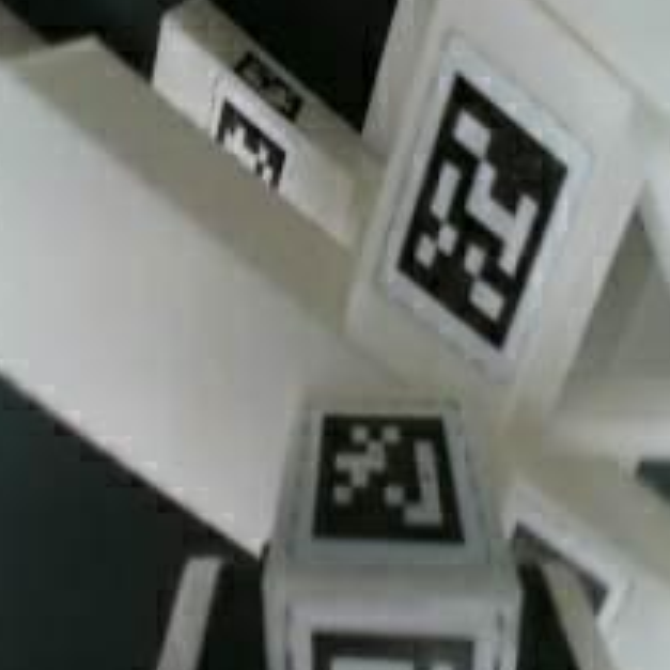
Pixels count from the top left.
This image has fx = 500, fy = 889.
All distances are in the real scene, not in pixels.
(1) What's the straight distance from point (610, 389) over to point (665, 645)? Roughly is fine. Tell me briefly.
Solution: Roughly 1 inch in a straight line.
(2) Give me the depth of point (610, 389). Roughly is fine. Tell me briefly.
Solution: Close to 4 inches.
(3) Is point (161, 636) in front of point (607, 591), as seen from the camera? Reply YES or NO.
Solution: NO.
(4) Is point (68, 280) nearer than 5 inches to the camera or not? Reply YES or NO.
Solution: YES.
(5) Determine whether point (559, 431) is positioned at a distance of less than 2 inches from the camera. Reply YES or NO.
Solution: NO.
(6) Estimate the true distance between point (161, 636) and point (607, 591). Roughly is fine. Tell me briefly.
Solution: They're about 8 inches apart.
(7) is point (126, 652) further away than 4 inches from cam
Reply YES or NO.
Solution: YES.
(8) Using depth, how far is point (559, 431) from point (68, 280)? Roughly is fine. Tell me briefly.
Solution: ~4 inches
